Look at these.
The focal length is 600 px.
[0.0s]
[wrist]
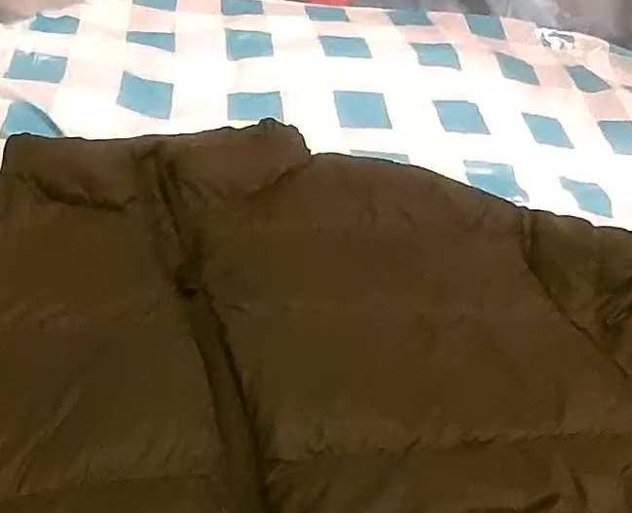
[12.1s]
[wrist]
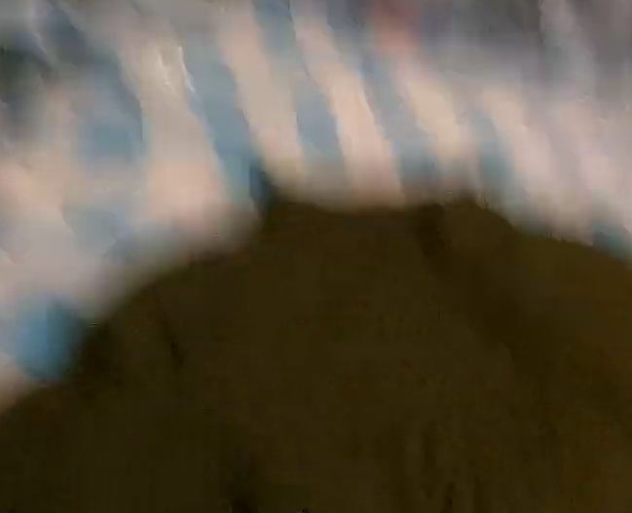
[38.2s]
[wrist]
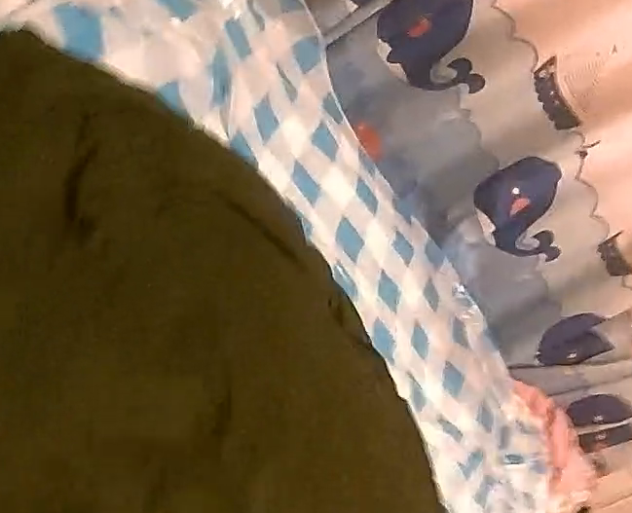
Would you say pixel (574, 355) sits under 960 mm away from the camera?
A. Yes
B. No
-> B
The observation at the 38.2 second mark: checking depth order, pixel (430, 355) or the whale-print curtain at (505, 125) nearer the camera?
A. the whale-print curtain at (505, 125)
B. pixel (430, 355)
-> B
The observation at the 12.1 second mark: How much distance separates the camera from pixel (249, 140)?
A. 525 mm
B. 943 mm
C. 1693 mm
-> A
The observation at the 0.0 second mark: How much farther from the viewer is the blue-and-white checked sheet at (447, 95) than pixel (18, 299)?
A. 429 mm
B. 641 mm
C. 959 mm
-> A
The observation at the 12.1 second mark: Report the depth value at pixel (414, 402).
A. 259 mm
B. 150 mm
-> A
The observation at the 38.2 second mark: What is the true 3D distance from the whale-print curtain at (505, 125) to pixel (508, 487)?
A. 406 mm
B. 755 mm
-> B
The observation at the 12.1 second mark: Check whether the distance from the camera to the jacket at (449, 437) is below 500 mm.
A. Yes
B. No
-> A
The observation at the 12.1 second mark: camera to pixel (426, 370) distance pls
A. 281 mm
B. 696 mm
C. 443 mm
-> A
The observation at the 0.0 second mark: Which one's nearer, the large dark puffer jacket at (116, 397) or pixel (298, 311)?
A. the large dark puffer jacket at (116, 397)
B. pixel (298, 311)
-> A
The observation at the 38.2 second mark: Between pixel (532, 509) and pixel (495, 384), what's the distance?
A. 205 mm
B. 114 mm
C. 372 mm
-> C
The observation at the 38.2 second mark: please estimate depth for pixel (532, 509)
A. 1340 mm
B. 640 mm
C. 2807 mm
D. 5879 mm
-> A
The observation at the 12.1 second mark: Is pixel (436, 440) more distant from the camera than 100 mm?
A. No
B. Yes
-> B
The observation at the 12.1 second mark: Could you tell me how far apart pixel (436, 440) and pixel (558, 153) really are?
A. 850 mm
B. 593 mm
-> B
